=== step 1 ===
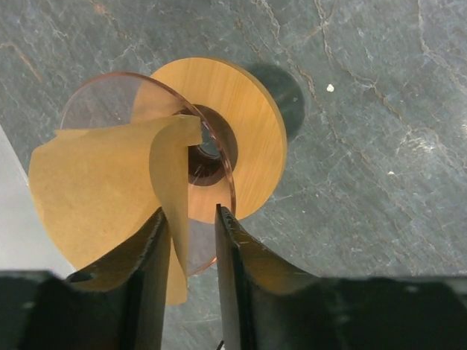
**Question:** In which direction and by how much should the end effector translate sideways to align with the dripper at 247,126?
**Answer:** Right 3 cm

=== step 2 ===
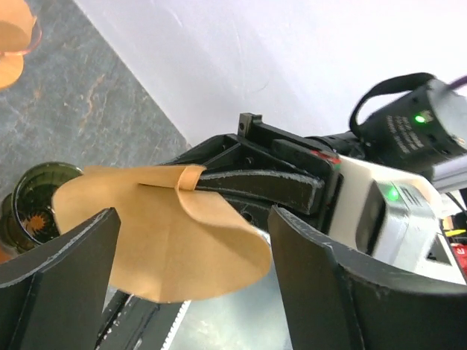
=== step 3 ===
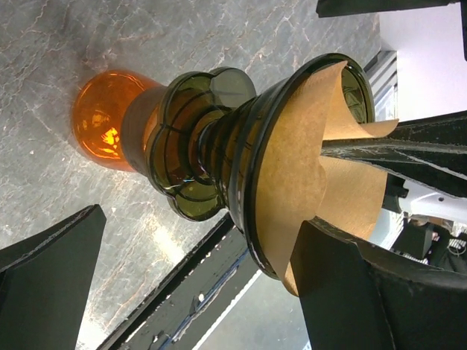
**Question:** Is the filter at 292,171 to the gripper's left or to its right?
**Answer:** Right

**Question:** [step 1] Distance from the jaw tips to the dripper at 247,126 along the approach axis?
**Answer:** Roughly 7 cm

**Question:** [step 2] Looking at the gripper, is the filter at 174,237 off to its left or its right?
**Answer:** Left

